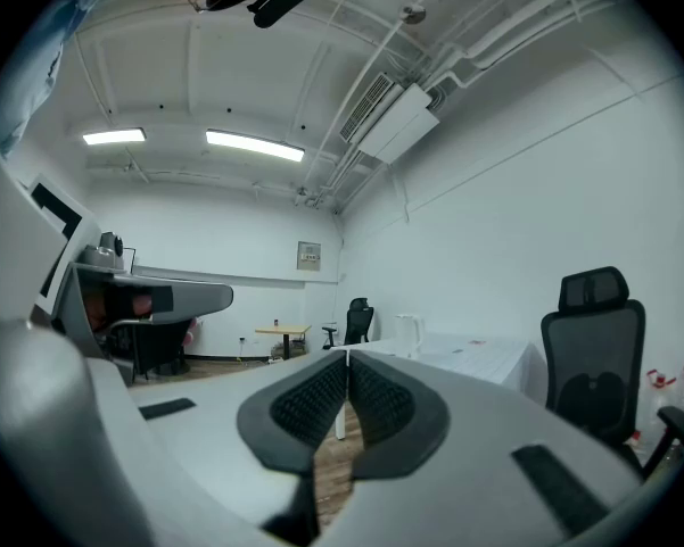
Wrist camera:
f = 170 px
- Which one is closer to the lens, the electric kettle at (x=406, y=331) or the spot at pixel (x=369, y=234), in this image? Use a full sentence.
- Of the two, the electric kettle at (x=406, y=331) and the spot at pixel (x=369, y=234), the one nearest the camera is the electric kettle at (x=406, y=331).
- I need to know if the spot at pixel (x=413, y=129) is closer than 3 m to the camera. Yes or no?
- yes
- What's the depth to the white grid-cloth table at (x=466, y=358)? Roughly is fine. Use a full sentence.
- The white grid-cloth table at (x=466, y=358) appears at a camera distance of 0.7 m.
